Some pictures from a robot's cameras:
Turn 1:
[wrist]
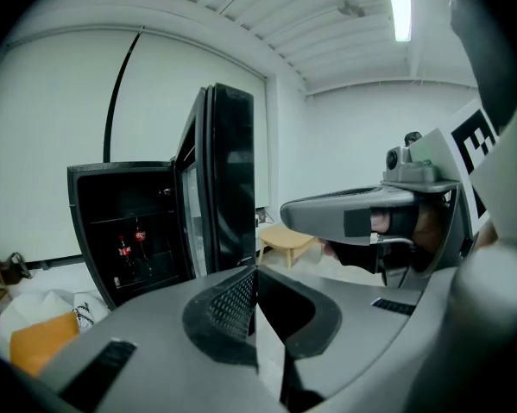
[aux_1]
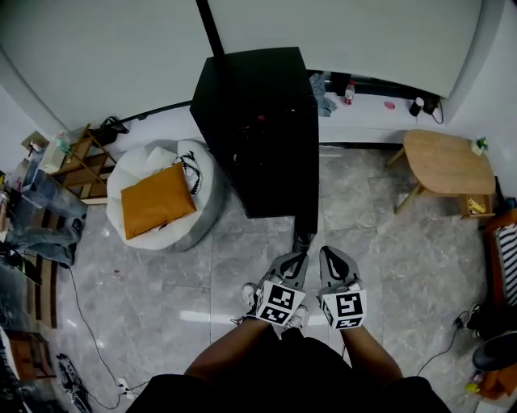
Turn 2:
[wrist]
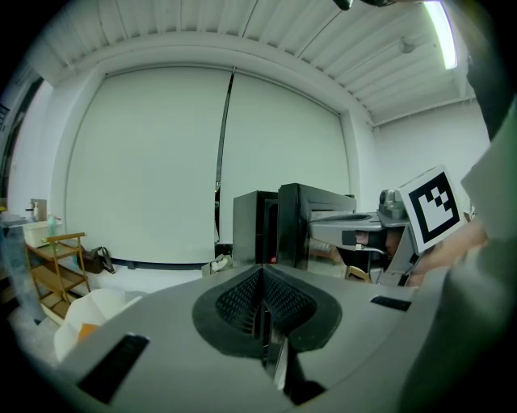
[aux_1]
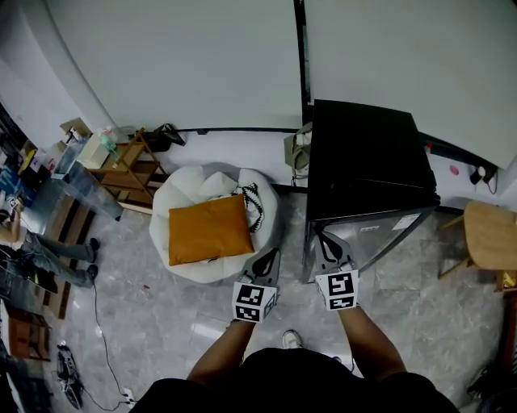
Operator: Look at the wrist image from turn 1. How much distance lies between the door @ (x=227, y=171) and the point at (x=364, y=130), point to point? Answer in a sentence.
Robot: I get 2.80 m.
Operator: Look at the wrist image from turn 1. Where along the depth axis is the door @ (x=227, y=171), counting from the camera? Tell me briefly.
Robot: Around 0.10 m.
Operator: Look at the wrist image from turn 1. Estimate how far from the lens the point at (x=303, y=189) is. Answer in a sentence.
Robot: It's 2.20 m away.
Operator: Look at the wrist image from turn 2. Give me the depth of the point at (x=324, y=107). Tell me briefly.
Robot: 1.45 m.
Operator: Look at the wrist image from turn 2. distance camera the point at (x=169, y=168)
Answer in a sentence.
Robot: I'd estimate 0.82 m.
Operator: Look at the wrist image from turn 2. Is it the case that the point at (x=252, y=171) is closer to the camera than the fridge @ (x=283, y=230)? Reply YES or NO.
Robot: NO
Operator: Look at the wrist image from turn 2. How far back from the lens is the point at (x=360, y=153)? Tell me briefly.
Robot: Depth: 1.43 m.
